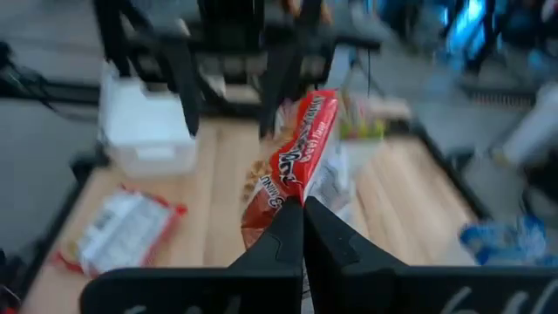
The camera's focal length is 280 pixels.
the red-white Maruchan packet at (296,157) z distance from camera (millimetres) = 117
point (84,92) distance from viewpoint (millimetres) = 627
point (388,181) z distance from camera (millimetres) = 600
depth excess of point (537,158) over point (114,231) (millimetres) = 1857
deeper object, point (391,161) vs point (293,258) = point (391,161)
point (323,66) depth from viewpoint (millimetres) = 288
Euclidean the red-white Maruchan packet at (296,157)–point (84,92) (millimetres) = 690
